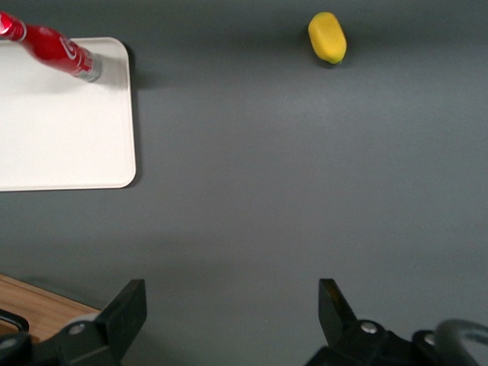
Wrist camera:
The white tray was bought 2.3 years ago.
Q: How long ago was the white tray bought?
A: The white tray was bought 2.3 years ago.
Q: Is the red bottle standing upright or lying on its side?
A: lying on its side
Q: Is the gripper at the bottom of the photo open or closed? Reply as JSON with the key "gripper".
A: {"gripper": "open"}
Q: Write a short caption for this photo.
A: Robot gripper above a grey table with a tray, a red bottle and a yellow object
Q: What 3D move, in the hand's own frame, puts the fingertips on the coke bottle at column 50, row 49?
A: 10.6 in left / 8.1 in up / 11.0 in forward
